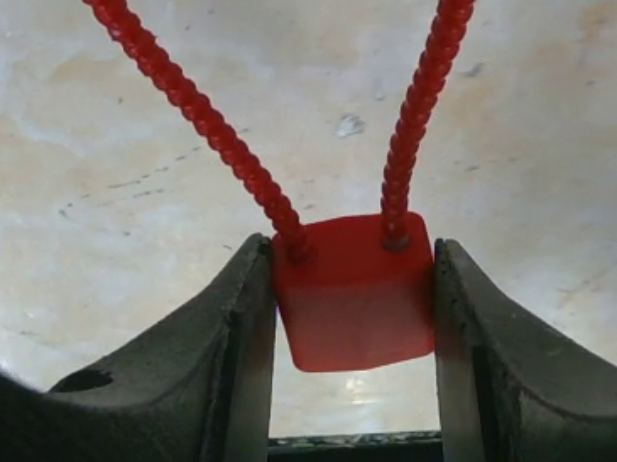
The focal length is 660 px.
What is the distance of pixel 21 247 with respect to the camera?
22.9 centimetres

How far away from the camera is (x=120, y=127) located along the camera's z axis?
0.204m

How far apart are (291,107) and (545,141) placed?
0.292 feet

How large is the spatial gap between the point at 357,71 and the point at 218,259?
3.39 inches

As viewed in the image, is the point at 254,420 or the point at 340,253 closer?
the point at 254,420

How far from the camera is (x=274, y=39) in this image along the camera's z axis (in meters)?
0.190

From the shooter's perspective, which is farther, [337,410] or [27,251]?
[337,410]

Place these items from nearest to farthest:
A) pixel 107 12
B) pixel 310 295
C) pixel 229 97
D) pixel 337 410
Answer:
1. pixel 107 12
2. pixel 310 295
3. pixel 229 97
4. pixel 337 410

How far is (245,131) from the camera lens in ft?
0.684

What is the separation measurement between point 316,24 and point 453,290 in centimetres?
10.5

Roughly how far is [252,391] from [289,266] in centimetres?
3.5

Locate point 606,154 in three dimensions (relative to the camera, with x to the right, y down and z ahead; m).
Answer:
(0.107, -0.027, 0.228)

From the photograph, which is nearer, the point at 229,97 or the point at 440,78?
the point at 440,78

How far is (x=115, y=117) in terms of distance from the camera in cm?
20.1

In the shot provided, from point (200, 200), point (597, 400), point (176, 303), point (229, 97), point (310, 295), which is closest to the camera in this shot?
point (597, 400)

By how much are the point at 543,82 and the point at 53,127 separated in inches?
6.06

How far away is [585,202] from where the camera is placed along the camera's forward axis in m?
0.241

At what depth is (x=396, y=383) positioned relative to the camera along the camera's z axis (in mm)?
297

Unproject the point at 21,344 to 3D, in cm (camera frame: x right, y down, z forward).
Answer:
(-10.7, 4.2, 25.8)

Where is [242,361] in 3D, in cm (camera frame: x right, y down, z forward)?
(-0.9, 1.8, 9.7)

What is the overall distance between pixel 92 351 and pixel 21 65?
119 millimetres

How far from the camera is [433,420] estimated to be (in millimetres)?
318

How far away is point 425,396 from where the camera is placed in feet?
1.002
